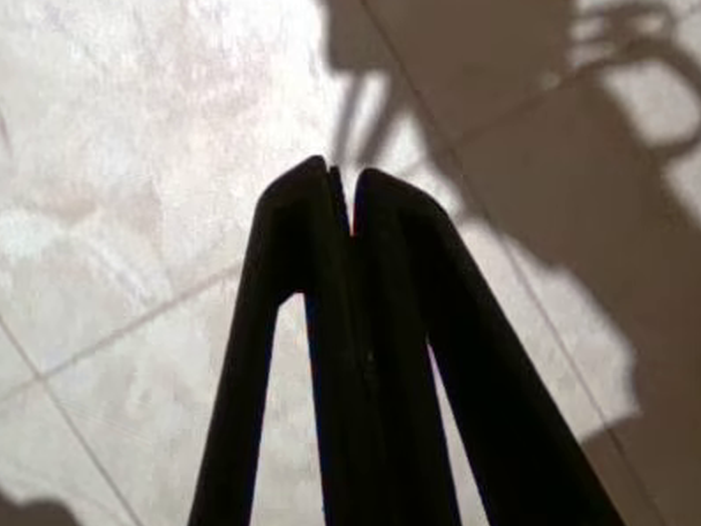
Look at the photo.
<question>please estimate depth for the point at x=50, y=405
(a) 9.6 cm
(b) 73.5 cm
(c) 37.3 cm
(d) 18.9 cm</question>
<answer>(b) 73.5 cm</answer>
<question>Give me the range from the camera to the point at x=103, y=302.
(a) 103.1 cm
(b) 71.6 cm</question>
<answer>(b) 71.6 cm</answer>
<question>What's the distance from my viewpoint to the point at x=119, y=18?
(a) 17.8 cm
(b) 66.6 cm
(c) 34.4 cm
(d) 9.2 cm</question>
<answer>(b) 66.6 cm</answer>
